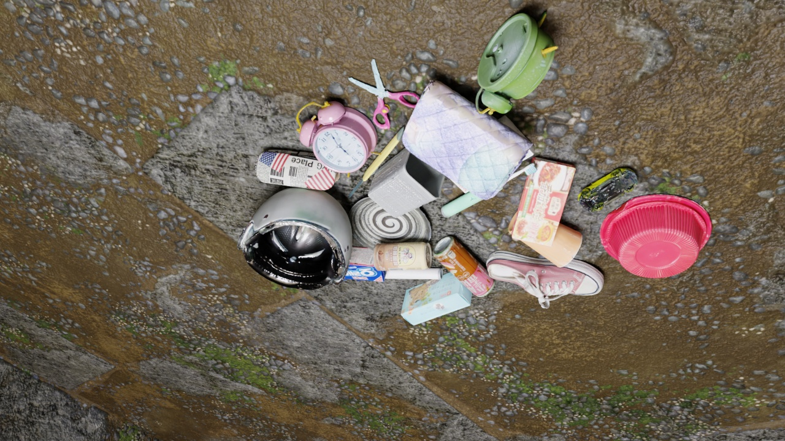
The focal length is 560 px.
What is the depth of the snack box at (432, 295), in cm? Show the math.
Endpoints: (400, 314), (469, 290)
Real size ≈ 16.6 cm
Size in the image = √((469 - 400)² + (314 - 290)²) = 73 px
Depth = focal length × real size / size in the image = 560 × 16.6 / 73 = 127.3 cm
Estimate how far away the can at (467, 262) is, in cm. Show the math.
Endpoints: (438, 241), (489, 292)
Real size ≈ 15.4 cm
Size in the image = √((489 - 438)² + (292 - 241)²) = 72 px
Depth = focal length × real size / size in the image = 560 × 15.4 / 72 = 119.8 cm
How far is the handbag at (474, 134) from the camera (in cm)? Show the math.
Endpoints: (414, 107), (513, 172)
Real size ≈ 19.7 cm
Size in the image = √((513 - 414)² + (172 - 107)²) = 118 px
Depth = focal length × real size / size in the image = 560 × 19.7 / 118 = 93.5 cm
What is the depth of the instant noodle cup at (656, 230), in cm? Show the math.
Endpoints: (600, 234), (711, 234)
Real size ≈ 20.5 cm
Size in the image = 711 - 600 = 111 px
Depth = focal length × real size / size in the image = 560 × 20.5 / 111 = 103.4 cm
